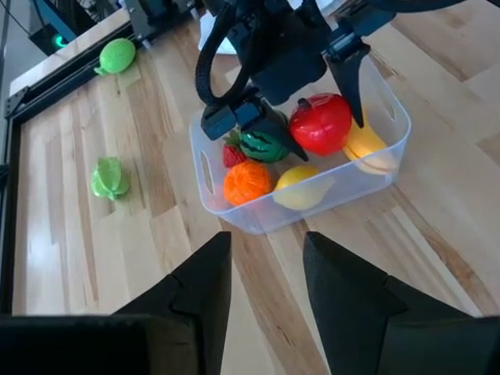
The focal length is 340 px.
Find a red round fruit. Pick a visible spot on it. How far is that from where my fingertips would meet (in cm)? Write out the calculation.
Where the fingertips would meet: at (274, 250), depth ≈ 11.0 cm
Red round fruit: at (321, 122), depth ≈ 30.8 cm
Ahead = object depth - fingertip depth = 30.8 - 11.0 = 19.8 cm
Right of the fingertips ≈ 6.1 cm
Down from the fingertips ≈ -8.2 cm
Straight-line distance = sqrt(ahead^2 + right^2 + down^2) = sqrt(19.8^2 + 6.1^2 + (-8.2)^2) = 22.3 cm
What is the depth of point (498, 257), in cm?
27.6
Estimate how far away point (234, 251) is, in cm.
36.7
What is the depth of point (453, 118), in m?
0.343
